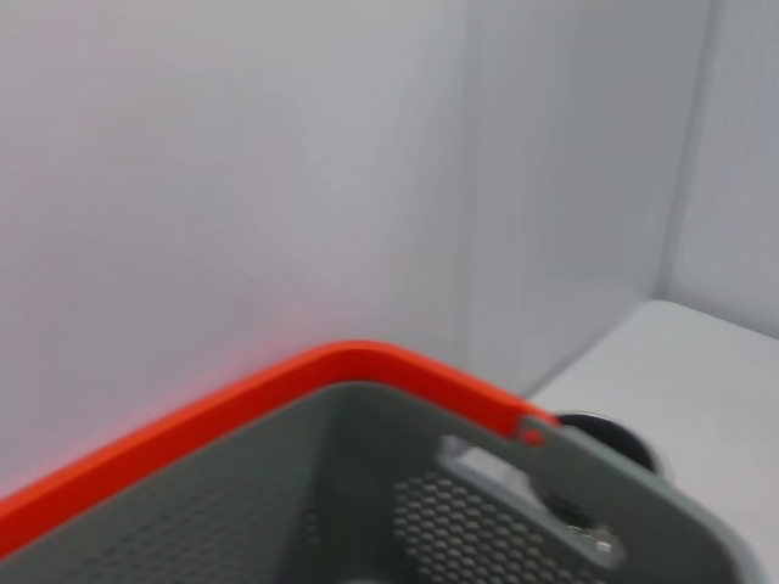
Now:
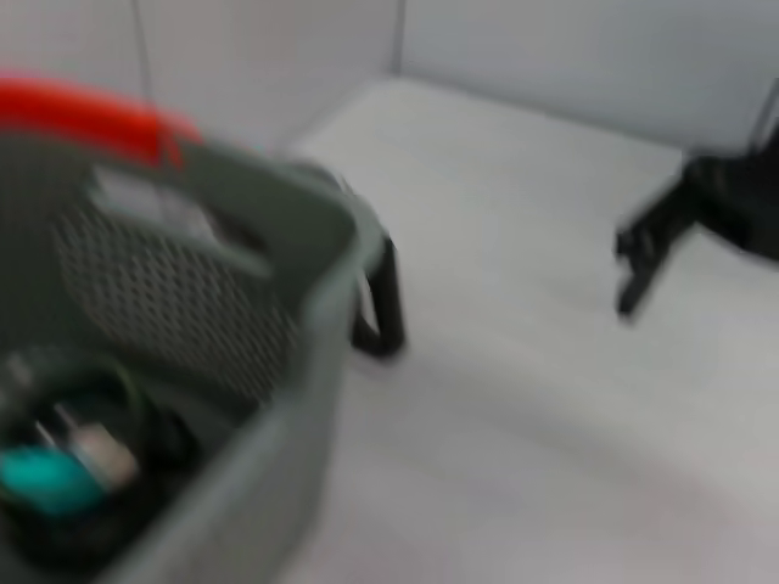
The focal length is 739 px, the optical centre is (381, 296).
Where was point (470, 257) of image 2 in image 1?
[751, 509]
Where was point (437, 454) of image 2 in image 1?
out of view
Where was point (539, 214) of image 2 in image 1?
out of view
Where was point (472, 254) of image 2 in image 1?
[754, 506]
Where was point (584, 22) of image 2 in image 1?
out of view
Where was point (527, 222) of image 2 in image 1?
out of view
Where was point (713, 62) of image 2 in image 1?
out of view
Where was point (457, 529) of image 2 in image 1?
out of view
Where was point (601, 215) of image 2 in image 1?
out of view
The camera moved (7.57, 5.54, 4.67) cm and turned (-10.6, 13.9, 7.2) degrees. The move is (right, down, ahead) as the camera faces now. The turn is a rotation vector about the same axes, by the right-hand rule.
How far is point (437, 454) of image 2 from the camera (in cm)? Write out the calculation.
Same point in image 1: out of view, so can't triangulate
Depth by eye ≈ 44.9 cm
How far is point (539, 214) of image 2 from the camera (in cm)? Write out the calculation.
Same point in image 1: out of view, so can't triangulate
Depth by eye ≈ 66.1 cm
